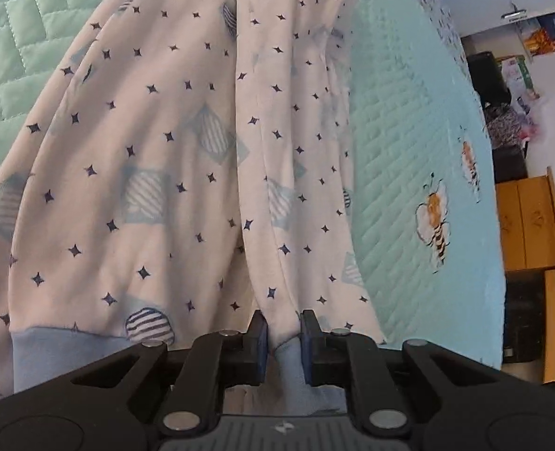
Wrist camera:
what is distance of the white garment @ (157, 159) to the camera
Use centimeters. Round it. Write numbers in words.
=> Fourteen centimetres.
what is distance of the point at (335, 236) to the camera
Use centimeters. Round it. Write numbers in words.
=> Twenty centimetres.
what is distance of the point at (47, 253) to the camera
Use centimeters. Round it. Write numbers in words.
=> Eleven centimetres.
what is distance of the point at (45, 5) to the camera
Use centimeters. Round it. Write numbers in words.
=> Eleven centimetres.
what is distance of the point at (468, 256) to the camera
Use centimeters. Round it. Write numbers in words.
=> Fifty-two centimetres.
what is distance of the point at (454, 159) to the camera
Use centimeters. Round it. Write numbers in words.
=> Fifty-six centimetres.
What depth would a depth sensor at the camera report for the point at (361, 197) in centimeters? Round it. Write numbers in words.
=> Twenty-eight centimetres.
